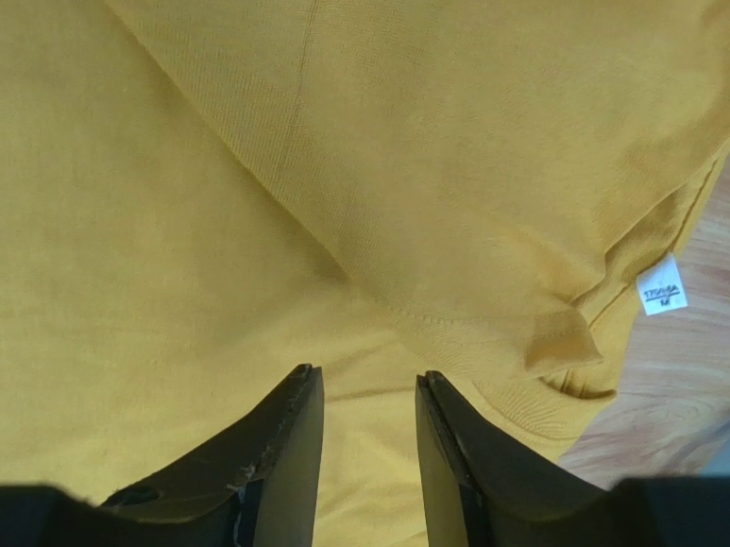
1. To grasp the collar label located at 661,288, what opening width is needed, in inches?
0.6
